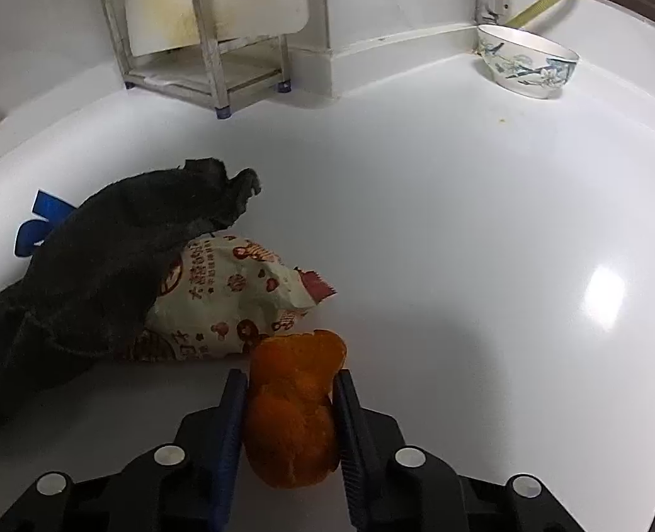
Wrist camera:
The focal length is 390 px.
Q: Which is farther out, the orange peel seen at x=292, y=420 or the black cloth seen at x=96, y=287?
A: the black cloth
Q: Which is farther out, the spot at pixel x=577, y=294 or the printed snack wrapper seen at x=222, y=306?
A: the spot at pixel x=577, y=294
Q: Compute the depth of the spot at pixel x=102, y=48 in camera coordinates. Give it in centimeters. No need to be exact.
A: about 36 centimeters
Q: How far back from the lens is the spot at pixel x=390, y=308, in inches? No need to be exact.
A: about 6 inches
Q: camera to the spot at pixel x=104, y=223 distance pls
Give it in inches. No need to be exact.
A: about 6 inches
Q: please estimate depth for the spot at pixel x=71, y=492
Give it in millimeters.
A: about 55 millimeters
